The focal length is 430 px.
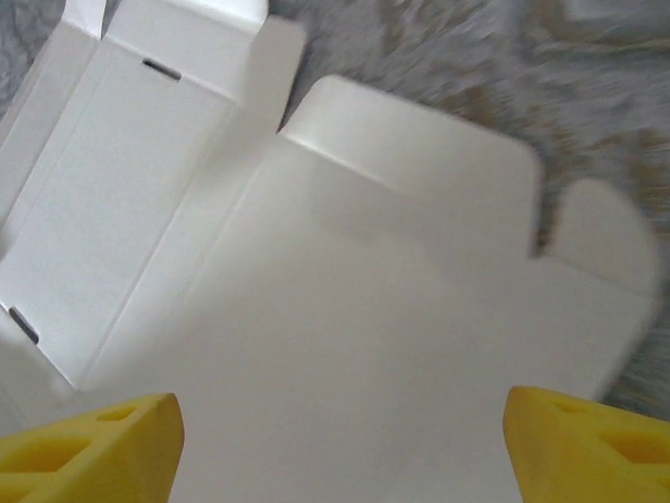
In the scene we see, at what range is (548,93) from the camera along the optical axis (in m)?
0.168

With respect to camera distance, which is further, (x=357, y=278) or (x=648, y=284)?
(x=357, y=278)

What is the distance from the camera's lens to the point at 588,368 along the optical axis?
0.144 meters

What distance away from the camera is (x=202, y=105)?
25.9 centimetres

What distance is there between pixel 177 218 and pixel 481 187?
17.0 centimetres

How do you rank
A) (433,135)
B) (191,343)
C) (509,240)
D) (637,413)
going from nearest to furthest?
(637,413)
(509,240)
(433,135)
(191,343)

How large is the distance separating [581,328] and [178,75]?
0.268 meters

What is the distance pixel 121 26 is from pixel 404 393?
0.330m

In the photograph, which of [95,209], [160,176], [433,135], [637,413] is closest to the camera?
[637,413]

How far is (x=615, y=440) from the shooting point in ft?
0.230

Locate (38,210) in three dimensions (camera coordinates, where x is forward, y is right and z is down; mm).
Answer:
(319, -223, -31)

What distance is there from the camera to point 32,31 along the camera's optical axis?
1.257 feet

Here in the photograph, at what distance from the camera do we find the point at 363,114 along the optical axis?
0.674 feet

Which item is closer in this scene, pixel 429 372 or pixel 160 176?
pixel 429 372

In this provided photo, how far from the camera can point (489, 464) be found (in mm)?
152

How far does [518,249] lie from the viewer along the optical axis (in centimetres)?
16.2

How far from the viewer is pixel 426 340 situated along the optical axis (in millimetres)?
170

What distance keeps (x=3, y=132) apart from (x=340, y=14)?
1.073ft

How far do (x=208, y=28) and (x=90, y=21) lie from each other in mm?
140

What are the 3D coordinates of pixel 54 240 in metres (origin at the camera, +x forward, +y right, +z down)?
(0.302, -0.199, -0.008)

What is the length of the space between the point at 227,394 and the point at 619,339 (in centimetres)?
16.8

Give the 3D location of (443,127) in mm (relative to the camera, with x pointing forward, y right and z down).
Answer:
(185, 47, -54)

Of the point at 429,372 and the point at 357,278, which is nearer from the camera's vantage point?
the point at 429,372
